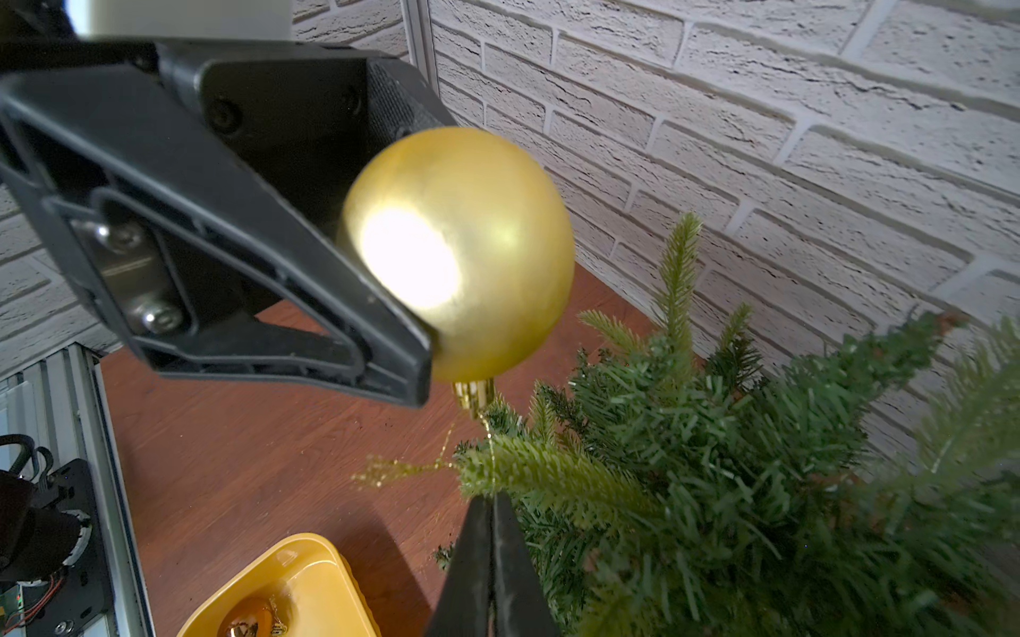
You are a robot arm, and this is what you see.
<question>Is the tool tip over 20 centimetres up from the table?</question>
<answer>Yes</answer>
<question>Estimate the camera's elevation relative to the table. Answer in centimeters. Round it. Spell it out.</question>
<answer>Forty-eight centimetres</answer>
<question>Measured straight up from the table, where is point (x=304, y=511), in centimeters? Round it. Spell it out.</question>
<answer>Zero centimetres</answer>
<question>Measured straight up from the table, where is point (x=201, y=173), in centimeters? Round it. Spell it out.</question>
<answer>Forty-four centimetres</answer>
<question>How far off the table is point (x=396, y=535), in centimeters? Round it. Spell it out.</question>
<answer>Zero centimetres</answer>
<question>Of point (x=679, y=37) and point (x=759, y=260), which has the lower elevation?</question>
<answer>Point (x=759, y=260)</answer>
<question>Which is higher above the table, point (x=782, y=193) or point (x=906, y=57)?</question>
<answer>Point (x=906, y=57)</answer>
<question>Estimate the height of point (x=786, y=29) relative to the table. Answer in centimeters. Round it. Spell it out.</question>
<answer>Thirty-four centimetres</answer>
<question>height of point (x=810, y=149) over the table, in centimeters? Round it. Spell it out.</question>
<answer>Twenty-seven centimetres</answer>
